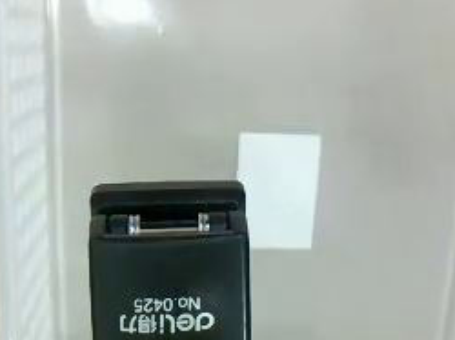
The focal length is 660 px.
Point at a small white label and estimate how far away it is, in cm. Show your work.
Location: (277, 164)
Endpoints: (275, 249), (279, 134)
Apparent span = √((279 - 275)² + (249 - 134)²) = 115 px
Real span ≈ 5.0 cm
Depth = focal length · real span / apparent span = 660 · 5.0 / 115 = 28.7 cm
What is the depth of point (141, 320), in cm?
10.7
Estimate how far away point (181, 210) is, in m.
0.115
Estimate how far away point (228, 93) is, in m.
0.265
